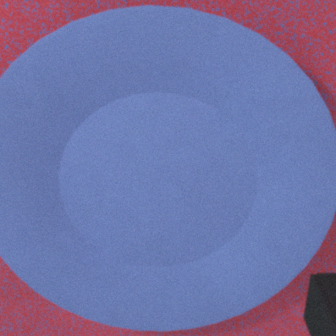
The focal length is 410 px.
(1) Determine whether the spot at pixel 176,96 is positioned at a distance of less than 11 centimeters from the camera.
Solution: no
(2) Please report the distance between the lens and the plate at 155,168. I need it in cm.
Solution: The camera is 24.6 centimeters from the plate at 155,168.
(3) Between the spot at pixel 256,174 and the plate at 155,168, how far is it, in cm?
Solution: About 6.1 centimeters apart.
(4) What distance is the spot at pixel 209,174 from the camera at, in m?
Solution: That's 0.248 meters.
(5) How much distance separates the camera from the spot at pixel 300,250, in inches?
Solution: Estimated at 10.1 inches.
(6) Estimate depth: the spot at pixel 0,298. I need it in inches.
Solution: Roughly 11.7 inches.
